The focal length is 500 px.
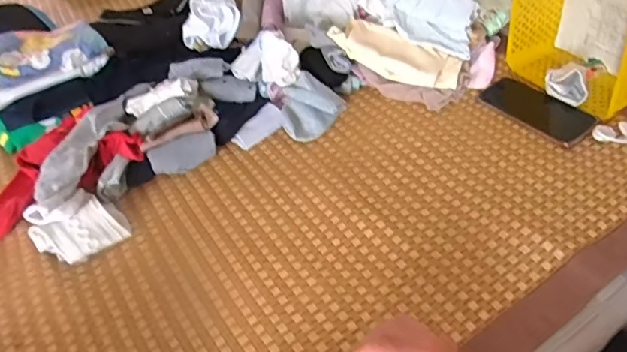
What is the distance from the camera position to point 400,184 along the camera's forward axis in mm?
660

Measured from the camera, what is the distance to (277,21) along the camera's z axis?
88.6 centimetres

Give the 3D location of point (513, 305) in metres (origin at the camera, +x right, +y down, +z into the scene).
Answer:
(0.207, 0.133, 0.502)

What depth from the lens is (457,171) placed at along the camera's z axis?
653 mm

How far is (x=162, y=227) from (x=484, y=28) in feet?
1.982

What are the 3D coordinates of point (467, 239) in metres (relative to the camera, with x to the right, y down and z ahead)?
(0.183, 0.075, 0.577)

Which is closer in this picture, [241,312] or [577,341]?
[577,341]

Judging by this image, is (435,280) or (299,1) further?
(299,1)

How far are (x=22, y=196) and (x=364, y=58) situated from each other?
0.521 metres

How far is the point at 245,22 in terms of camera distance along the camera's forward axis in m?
0.865

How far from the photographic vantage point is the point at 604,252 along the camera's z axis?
524 mm

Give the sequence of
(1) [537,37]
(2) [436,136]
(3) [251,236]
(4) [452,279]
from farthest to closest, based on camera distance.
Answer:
(1) [537,37] > (2) [436,136] > (3) [251,236] > (4) [452,279]

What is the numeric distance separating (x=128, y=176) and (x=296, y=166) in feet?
0.786

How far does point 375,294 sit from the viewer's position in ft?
1.789

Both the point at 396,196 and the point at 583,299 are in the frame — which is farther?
the point at 396,196

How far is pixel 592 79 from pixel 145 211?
68.8cm

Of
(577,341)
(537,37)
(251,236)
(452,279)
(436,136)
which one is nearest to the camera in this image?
(577,341)

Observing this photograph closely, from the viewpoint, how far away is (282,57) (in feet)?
2.510

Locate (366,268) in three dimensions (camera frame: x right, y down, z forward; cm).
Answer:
(6.3, 10.5, 57.4)

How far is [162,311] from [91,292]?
0.096 metres

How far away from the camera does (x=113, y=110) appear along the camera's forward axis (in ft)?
2.449

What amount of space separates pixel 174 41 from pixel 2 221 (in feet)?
1.385

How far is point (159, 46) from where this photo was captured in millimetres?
936
